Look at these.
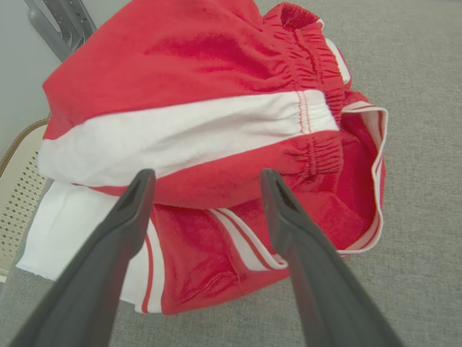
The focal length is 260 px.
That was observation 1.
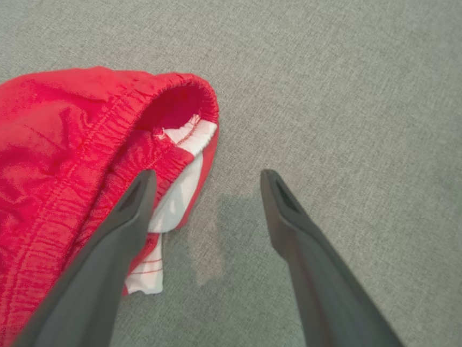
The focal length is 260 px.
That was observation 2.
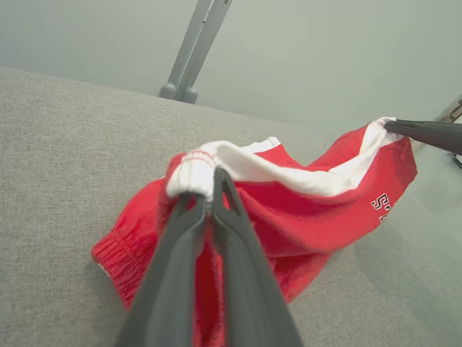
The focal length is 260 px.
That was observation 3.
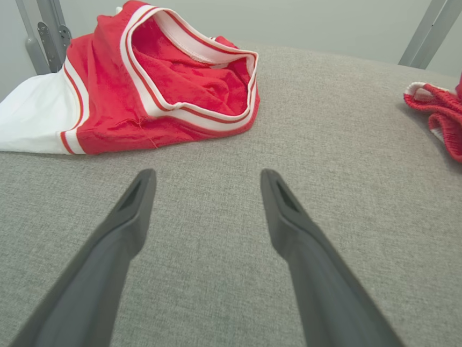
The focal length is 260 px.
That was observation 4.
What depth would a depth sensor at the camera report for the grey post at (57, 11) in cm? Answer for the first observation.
58.9 centimeters

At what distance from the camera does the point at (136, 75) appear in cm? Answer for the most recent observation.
20.2 centimeters

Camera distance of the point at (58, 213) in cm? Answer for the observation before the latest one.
17.4 centimeters

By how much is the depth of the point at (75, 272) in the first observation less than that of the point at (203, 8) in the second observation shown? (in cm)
13.5 centimeters

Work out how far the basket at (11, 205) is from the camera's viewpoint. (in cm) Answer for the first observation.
45.6 centimeters

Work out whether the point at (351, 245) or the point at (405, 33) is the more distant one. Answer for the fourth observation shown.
the point at (405, 33)

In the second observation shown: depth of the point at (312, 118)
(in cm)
18.3 centimeters

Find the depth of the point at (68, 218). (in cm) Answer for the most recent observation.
17.2 centimeters

